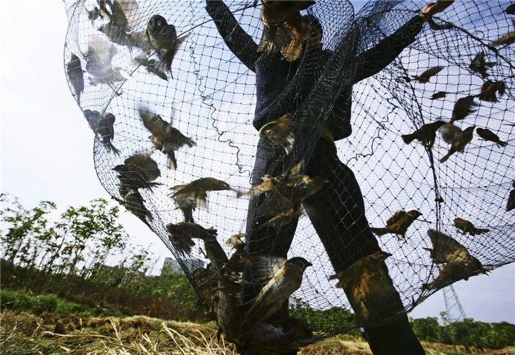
Input: width of the brown bird @ 369,287? A rough figure will do.
Output: about 0.11 metres
